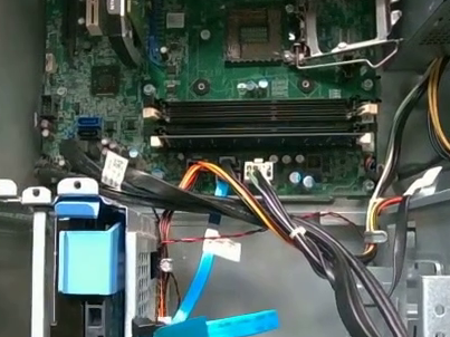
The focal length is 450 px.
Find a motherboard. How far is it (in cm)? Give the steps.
Location: (237, 64)
Edge pixels: (46, 58), (378, 82)
Apparent size = √((378 - 46)² + (82 - 58)²) = 333 px
Actual size ≈ 24.2 cm
Distance from the camera = focal length × actual size / apparent size = 450 × 24.2 / 333 = 32.7 cm
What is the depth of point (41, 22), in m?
0.333
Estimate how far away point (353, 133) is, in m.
0.282
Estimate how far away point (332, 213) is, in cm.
31.1
